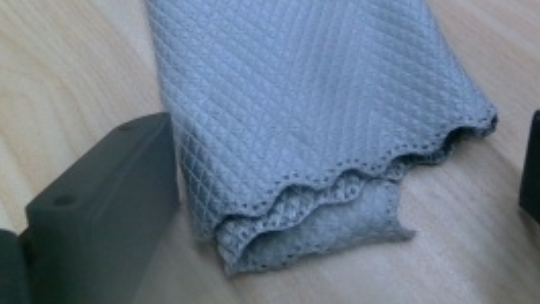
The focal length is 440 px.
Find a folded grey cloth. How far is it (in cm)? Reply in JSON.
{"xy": [286, 37], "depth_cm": 11.3}
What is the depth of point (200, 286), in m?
0.094
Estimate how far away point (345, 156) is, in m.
0.096
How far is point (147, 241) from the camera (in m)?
0.077
